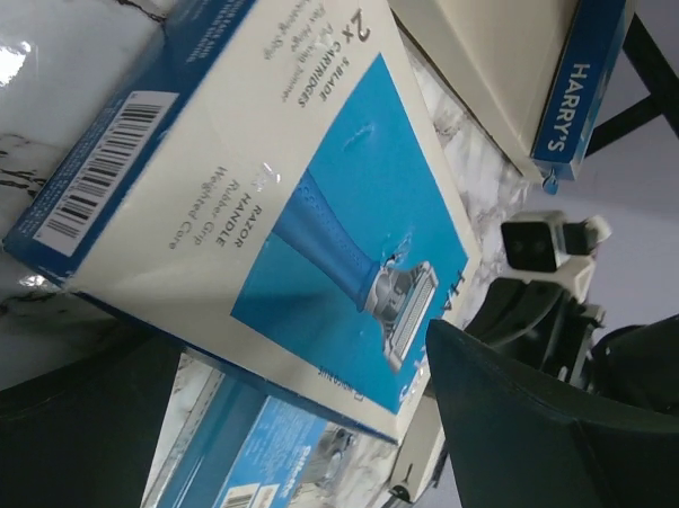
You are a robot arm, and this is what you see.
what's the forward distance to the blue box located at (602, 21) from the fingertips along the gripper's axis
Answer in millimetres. About 322 millimeters along the axis.
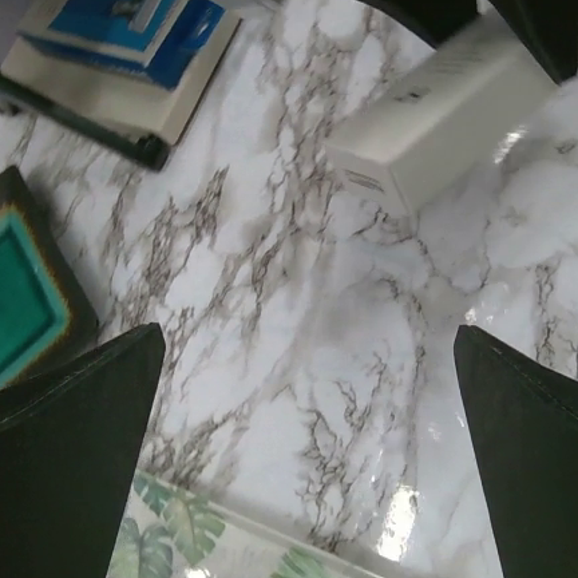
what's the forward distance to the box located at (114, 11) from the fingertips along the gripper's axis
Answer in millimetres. About 390 millimeters along the axis.
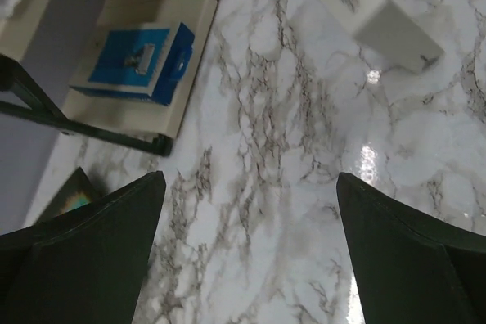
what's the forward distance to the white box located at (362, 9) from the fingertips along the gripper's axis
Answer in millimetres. About 124 millimeters along the axis.
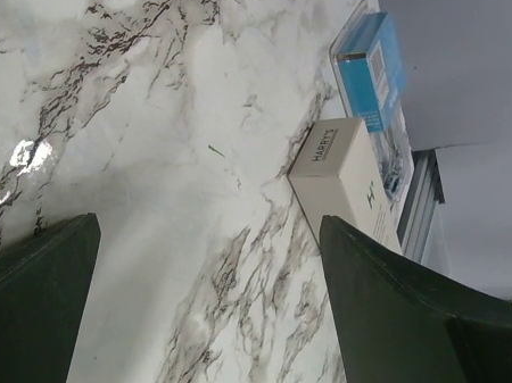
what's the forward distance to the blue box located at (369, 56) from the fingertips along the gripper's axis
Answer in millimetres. About 194 millimeters along the axis.
